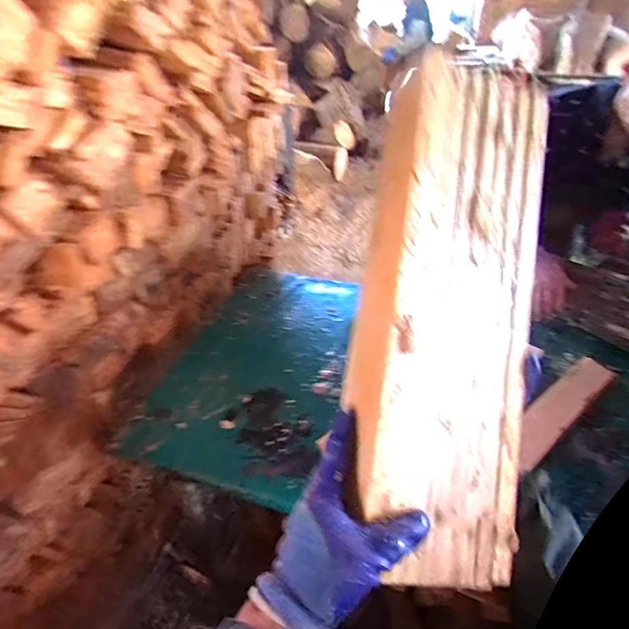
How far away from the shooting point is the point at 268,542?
4.333 feet

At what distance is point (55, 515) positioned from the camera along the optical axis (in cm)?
88.9

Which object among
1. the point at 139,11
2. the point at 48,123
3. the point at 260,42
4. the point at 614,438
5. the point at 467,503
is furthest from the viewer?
the point at 260,42

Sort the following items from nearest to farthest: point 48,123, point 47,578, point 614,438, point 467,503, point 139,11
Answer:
point 467,503
point 48,123
point 139,11
point 614,438
point 47,578

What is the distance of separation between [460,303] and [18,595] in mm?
1014

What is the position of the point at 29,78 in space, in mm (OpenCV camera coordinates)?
(-382, -316, 584)

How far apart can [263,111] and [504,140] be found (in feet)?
2.824

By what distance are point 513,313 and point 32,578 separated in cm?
103.7

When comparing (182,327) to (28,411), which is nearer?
(28,411)

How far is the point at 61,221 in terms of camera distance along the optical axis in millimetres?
713

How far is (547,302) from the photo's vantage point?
1071 mm

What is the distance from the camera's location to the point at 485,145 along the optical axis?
45.8cm

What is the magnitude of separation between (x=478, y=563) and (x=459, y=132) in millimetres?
405

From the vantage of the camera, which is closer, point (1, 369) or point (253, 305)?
point (1, 369)

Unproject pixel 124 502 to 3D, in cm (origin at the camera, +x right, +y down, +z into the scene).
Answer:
(-46.6, 46.1, 106.8)

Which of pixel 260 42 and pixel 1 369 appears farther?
pixel 260 42

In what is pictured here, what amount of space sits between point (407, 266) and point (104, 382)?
0.779 meters

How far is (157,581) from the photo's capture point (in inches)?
56.23

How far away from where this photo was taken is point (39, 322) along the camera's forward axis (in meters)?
0.777

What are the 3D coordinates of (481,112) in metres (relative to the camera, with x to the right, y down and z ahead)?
(0.181, -0.219, 0.473)

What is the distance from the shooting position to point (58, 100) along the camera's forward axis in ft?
2.167

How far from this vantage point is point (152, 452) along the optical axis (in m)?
0.805

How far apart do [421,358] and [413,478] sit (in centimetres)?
9.9
